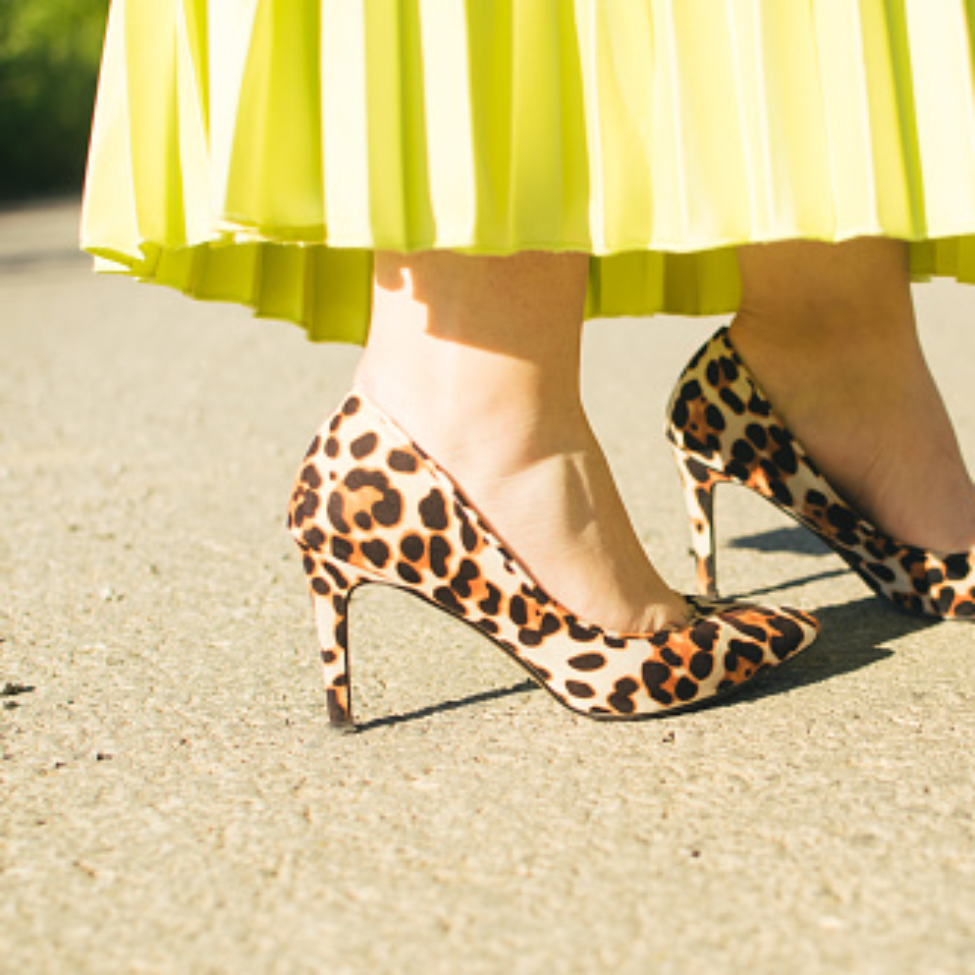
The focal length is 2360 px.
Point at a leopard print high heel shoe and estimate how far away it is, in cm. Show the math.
Location: (490, 587)
Edge pixels: (296, 499), (743, 681)
Span in pixels = sqrt((743 - 296)**2 + (681 - 499)**2) = 483 px
True span ~ 21.5 cm
Depth = focal length * true span / span in pixels = 2360 * 21.5 / 483 = 105.1 cm
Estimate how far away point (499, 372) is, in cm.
104.5
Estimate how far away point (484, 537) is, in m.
1.05
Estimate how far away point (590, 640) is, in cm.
105.3
